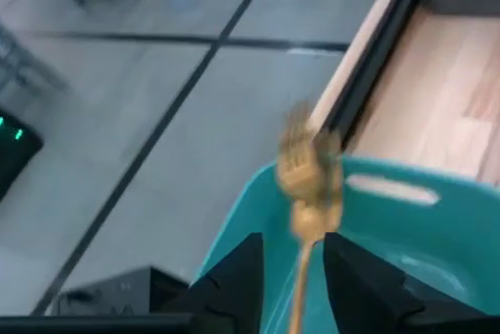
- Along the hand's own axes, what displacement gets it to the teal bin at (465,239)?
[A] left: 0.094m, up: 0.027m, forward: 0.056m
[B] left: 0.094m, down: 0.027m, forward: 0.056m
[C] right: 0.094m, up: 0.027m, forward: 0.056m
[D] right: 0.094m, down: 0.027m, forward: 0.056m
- D
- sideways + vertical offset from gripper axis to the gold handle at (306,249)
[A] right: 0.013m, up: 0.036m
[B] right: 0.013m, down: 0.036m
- B
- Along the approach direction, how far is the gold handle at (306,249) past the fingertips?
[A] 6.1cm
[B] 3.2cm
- A
